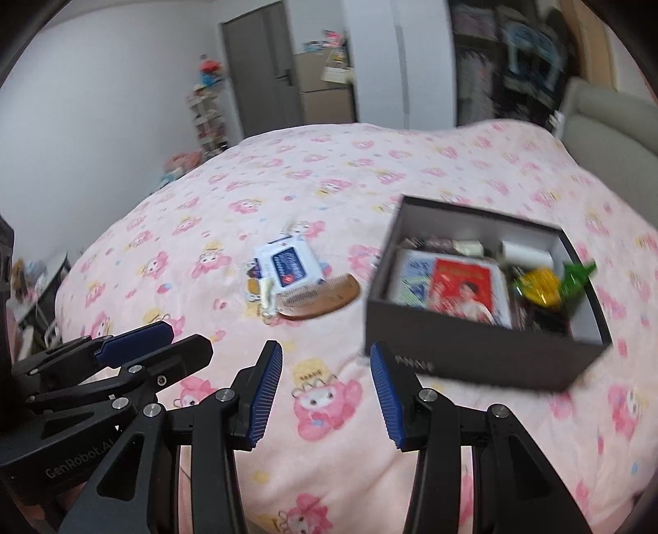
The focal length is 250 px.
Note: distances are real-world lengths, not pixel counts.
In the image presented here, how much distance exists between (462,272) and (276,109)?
9.271ft

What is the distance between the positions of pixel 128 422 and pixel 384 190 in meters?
0.640

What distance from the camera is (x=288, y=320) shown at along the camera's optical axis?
0.349 meters

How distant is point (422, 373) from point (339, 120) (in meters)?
2.170

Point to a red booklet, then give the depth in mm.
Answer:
(463, 284), 312 mm

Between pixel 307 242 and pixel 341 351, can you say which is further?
pixel 307 242

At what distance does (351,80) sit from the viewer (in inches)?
60.92

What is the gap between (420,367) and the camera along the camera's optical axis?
0.269 meters

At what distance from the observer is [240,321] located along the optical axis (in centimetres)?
35.6

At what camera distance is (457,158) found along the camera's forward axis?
75.6cm

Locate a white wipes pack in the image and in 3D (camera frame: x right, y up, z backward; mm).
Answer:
(288,267), at (-59, 22, -406)

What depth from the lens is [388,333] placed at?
24.9 centimetres

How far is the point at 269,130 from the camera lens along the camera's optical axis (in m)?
2.518

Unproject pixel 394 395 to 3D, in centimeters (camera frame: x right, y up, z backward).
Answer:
(2.4, -3.9, -7.9)

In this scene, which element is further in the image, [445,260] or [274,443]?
[445,260]

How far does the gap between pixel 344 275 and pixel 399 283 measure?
0.088m

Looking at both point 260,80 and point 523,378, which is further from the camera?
point 260,80

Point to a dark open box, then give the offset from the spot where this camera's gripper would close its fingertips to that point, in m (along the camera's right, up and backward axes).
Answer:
(473, 349), offset (0.145, -0.031, -0.085)

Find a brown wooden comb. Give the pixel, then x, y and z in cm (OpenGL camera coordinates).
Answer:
(325, 298), at (0.0, -2.4, -36.0)

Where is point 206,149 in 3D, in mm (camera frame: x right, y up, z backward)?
(-1235, 1376, -2175)

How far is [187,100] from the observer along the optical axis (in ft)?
5.820
